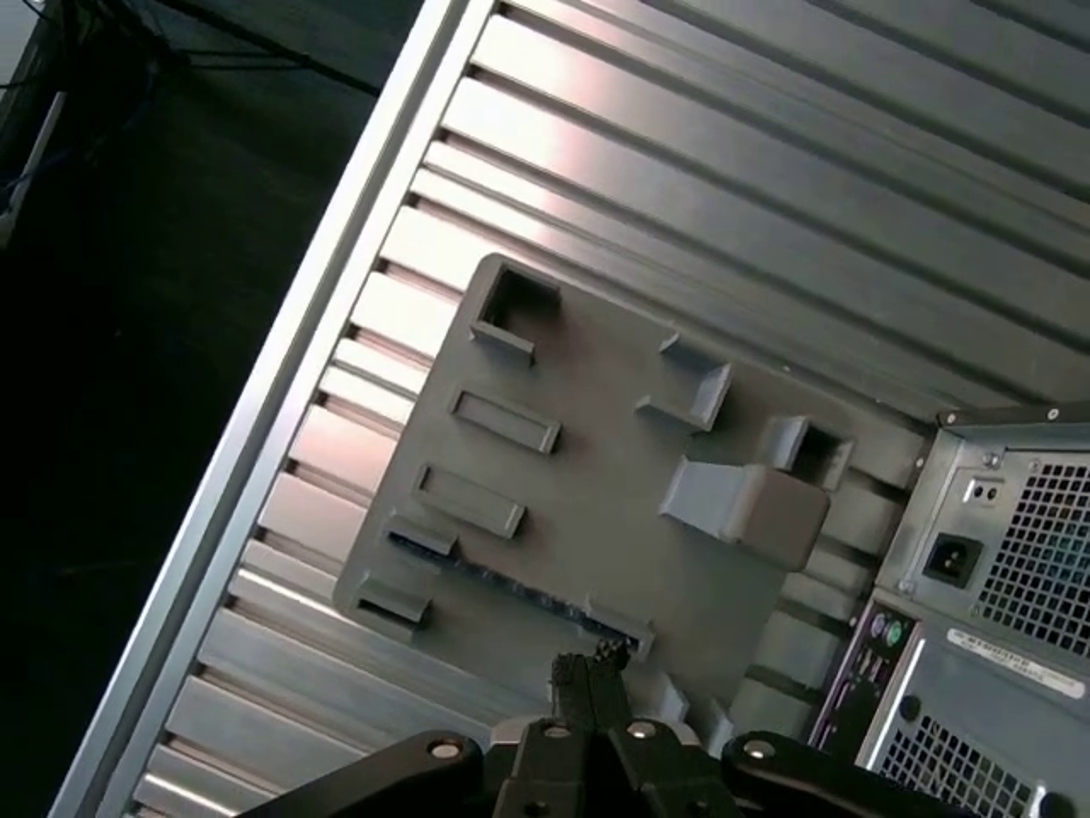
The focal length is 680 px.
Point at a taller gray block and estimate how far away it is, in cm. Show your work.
Location: (745, 510)
Opposite edges: (729, 545), (763, 463)
Size in pixels = sqrt((763 - 729)^2 + (545 - 463)^2) = 89 px
True size: about 2.9 cm
Depth = focal length * true size / size in pixels = 680 * 2.9 / 89 = 22.2 cm
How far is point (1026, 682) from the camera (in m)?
0.24
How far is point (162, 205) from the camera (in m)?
1.17
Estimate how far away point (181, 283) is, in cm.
116.6
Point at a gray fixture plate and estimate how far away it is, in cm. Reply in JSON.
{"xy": [596, 428], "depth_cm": 35.8}
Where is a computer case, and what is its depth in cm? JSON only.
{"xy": [1005, 561], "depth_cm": 29.3}
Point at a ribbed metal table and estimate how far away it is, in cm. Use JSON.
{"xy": [716, 169], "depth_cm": 37.2}
